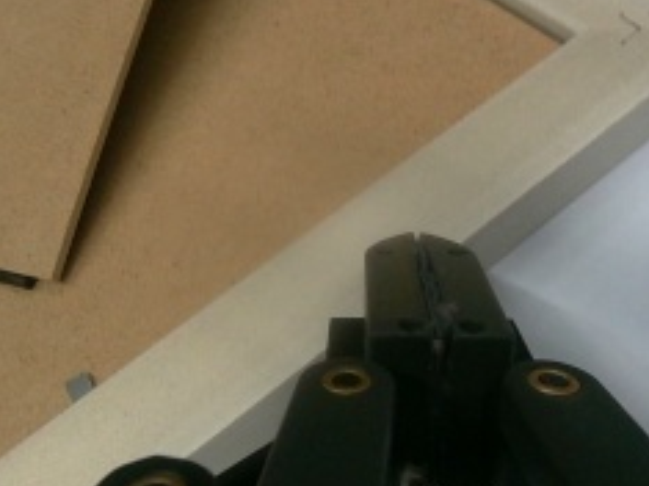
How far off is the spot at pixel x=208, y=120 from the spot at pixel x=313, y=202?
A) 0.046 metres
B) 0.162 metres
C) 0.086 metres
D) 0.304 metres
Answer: A
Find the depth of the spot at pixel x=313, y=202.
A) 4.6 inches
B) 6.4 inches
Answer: A
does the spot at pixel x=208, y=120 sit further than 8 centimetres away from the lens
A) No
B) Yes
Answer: B
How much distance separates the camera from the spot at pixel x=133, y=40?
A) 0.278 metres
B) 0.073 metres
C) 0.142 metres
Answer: C
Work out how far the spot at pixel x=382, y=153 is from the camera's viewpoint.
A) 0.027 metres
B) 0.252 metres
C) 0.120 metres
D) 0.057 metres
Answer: C
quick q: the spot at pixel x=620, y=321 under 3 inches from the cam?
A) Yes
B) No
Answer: B
